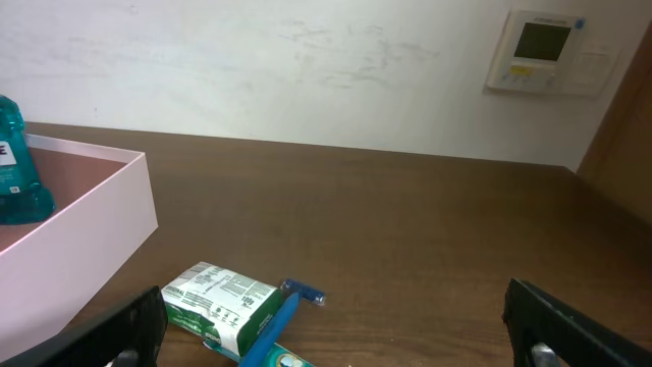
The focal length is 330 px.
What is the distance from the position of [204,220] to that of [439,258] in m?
0.280

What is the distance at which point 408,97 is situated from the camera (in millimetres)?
592

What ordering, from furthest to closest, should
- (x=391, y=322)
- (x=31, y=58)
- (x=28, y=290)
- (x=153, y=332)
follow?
(x=31, y=58), (x=391, y=322), (x=28, y=290), (x=153, y=332)

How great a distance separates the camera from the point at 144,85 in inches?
22.08

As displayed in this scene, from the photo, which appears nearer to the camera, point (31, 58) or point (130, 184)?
point (130, 184)

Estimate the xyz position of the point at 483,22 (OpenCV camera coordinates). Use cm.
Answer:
(26.1, -25.9, 53.3)

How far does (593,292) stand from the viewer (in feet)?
1.186

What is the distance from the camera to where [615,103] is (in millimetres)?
609

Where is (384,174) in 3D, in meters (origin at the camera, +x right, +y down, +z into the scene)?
(0.103, -0.012, 0.554)

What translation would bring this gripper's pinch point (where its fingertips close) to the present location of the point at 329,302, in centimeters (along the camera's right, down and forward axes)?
(0.6, 7.7, 21.3)

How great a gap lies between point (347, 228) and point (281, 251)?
0.092 metres

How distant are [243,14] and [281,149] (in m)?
0.224

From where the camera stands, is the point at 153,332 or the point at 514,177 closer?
the point at 153,332

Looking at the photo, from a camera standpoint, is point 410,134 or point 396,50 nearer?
point 396,50

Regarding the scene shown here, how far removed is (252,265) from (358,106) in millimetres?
367

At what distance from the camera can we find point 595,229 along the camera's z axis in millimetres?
477

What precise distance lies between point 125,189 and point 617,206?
0.723 metres

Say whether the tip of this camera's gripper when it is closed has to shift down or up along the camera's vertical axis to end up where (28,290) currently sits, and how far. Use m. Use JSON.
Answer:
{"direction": "down", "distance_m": 0.033}

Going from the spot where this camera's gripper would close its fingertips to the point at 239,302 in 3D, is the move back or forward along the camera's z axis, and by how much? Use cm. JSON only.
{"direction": "forward", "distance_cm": 15.6}

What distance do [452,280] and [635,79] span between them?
0.554 m

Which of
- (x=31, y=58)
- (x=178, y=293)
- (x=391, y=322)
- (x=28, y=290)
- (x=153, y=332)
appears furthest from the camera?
(x=31, y=58)

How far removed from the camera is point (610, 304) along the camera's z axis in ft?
1.138

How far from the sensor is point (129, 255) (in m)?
0.328

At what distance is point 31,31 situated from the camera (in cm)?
51.3

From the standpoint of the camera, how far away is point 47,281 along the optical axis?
22.3 cm

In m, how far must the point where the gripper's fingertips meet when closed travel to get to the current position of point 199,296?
0.195

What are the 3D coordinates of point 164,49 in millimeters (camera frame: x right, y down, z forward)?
(-258, -216, 534)
